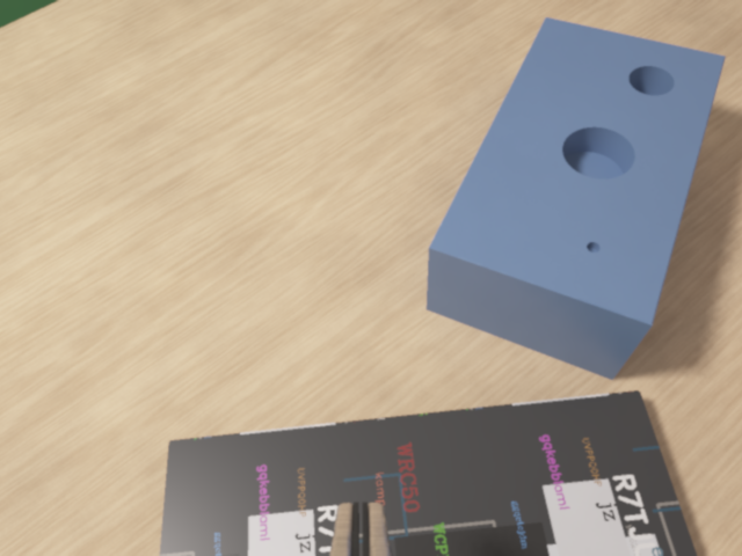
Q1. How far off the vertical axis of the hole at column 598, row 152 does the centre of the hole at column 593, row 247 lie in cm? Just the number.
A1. 4.7

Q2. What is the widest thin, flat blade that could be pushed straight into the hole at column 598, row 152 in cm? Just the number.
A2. 2.8

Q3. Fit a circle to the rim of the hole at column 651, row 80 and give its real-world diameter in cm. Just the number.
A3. 1.9

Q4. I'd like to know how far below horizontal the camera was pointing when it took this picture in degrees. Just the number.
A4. 58

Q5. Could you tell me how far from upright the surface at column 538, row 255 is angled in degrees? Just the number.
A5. 90

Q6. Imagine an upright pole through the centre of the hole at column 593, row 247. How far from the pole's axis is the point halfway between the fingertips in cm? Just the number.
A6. 12.4

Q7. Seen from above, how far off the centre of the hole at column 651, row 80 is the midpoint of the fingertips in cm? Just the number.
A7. 21.6

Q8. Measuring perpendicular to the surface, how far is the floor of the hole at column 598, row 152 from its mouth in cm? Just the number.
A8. 1.4

